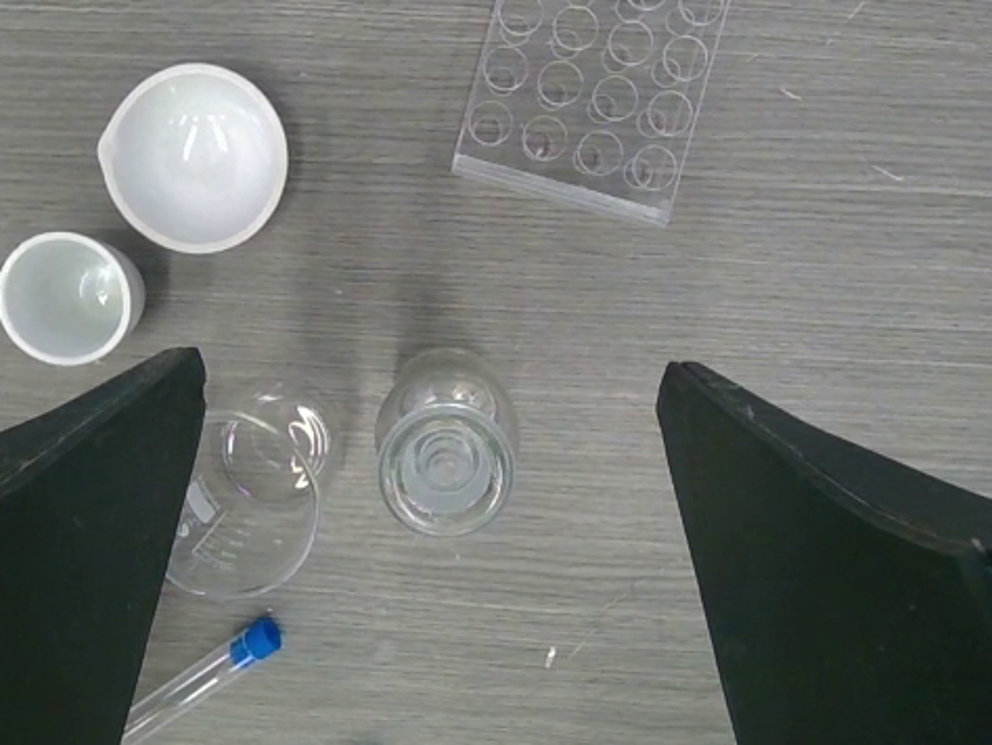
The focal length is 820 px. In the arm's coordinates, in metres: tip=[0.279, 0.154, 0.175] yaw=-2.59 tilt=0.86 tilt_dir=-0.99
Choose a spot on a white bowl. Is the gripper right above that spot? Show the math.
White bowl: pixel (195, 141)
Spot straight below the gripper: (450, 321)
Offset right in the image: about -0.090 m
Offset up in the image: about 0.064 m
Image right, in the arm's axes = (cos(yaw), sin(yaw)) = (cos(-2.59), sin(-2.59)) = (-0.852, -0.524)
Image up, in the arm's axes = (-sin(yaw), cos(yaw)) = (0.524, -0.852)
Move = offset right * image right + offset up * image up = -0.090 * (-0.852, -0.524) + 0.064 * (0.524, -0.852) = (0.110, -0.007) m
New position = tip + move = (0.279, 0.154) + (0.110, -0.007) = (0.389, 0.147) m
Distance to move = sqrt(0.110^2 + (-0.007)^2) = 0.110 m
Lined up (within 0.02 m)? 0.110 >= 0.02, so no
